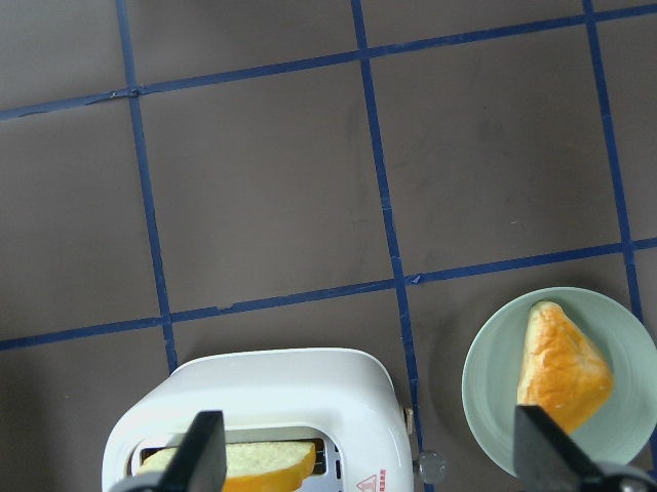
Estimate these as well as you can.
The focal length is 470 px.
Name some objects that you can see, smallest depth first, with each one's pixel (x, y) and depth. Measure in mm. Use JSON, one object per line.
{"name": "yellow bread slice", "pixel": [262, 466], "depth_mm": 280}
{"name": "white toaster", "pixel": [343, 401], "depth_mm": 340}
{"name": "yellow bread slice", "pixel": [564, 373], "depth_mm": 444}
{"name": "light green plate", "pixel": [624, 424], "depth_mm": 480}

